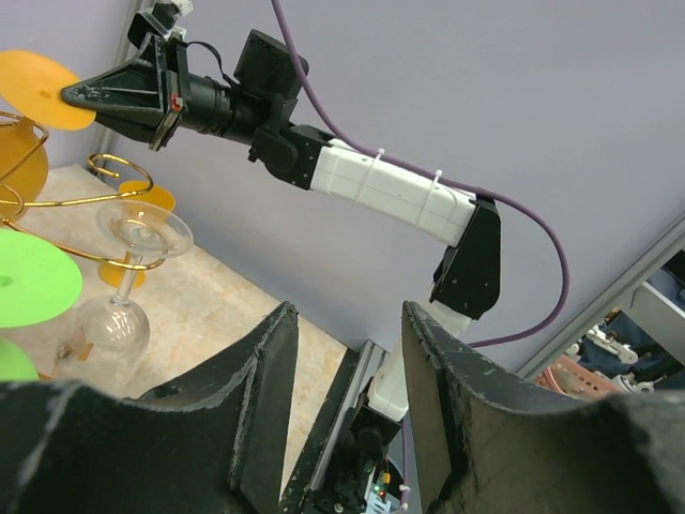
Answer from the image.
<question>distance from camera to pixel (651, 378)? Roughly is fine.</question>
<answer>about 1.24 m</answer>
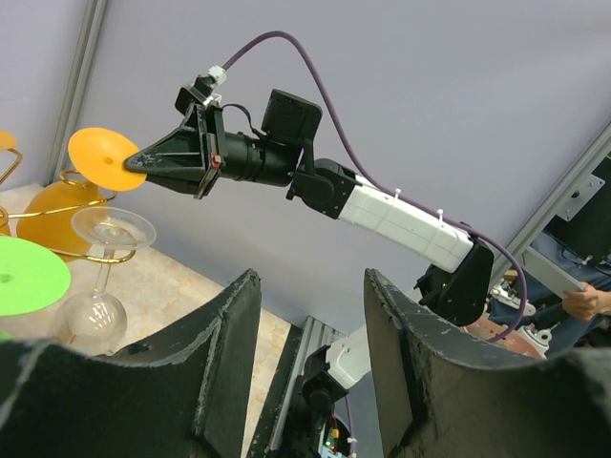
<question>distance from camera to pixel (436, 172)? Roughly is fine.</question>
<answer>about 0.78 m</answer>
